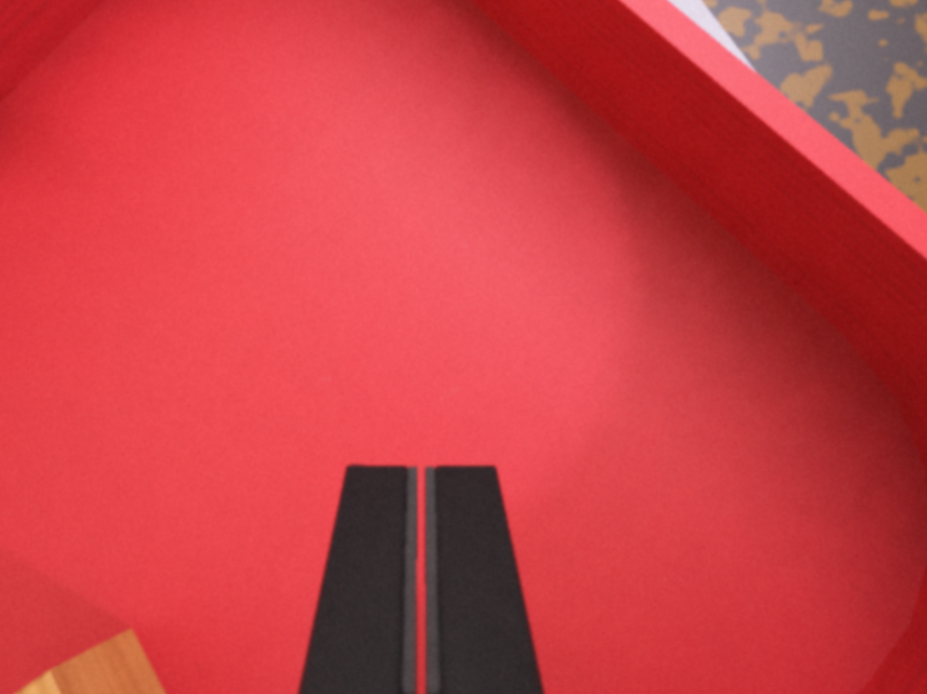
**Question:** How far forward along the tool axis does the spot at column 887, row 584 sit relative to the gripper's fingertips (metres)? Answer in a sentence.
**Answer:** The fingertips would draw even with the spot at column 887, row 584 after a forward move of 0.048 metres.

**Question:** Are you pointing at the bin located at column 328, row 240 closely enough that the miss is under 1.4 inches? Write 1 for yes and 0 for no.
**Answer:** 1

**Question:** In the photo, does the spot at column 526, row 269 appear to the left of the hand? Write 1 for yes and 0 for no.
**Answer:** 0

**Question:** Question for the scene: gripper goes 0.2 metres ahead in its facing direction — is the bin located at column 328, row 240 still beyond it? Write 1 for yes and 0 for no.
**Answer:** 0

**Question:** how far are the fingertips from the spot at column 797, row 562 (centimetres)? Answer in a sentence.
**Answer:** From the end effector fingertips to the spot at column 797, row 562 it is 11.2 centimetres.

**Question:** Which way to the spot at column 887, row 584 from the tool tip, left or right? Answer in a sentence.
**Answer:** From the hand's current position, the spot at column 887, row 584 is to the right.

